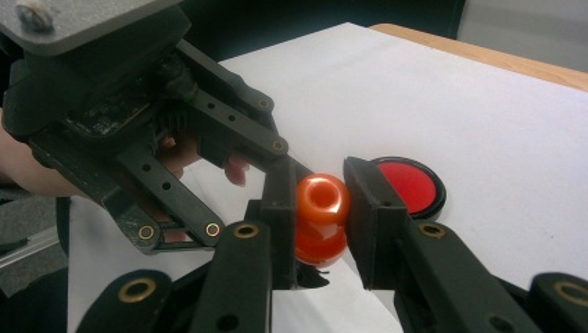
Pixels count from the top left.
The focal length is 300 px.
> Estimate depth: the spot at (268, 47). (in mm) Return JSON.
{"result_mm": 512}
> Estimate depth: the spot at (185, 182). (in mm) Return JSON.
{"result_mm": 277}
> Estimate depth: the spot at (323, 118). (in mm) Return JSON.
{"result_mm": 332}
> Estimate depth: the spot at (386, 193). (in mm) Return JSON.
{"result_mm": 77}
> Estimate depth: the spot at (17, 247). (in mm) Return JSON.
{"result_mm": 1099}
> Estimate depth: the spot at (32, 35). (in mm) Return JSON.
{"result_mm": 61}
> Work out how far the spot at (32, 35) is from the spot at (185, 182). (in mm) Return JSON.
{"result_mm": 225}
